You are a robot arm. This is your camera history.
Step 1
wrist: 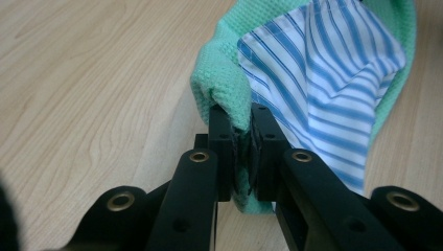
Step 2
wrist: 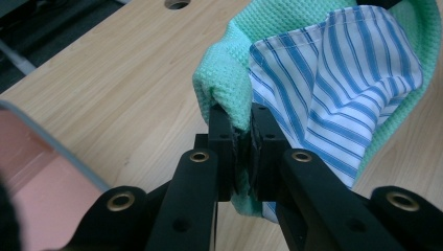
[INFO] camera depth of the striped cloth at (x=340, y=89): 4in
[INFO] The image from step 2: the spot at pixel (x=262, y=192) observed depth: 3in
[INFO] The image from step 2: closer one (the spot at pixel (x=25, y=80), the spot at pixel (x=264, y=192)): the spot at pixel (x=264, y=192)
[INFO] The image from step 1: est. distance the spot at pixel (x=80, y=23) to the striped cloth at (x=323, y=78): 9in
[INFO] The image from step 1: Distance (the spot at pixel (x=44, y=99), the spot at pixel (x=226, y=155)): 7in
